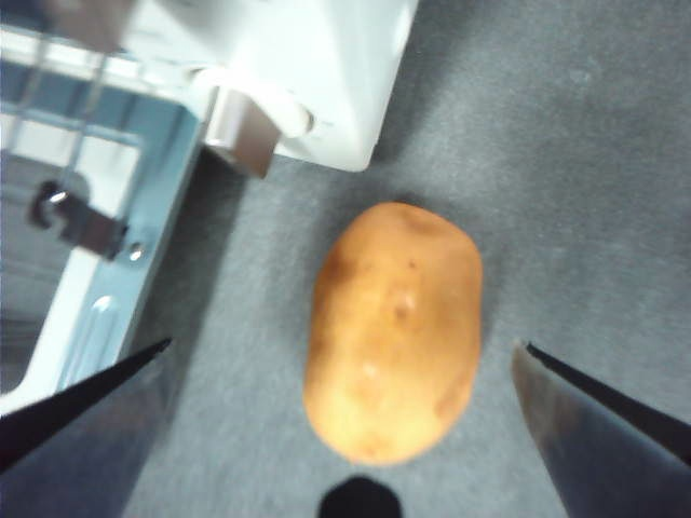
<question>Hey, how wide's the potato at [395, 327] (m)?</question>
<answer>approximately 0.061 m</answer>
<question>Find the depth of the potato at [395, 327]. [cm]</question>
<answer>approximately 16.2 cm</answer>
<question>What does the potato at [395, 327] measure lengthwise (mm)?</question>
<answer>approximately 90 mm</answer>
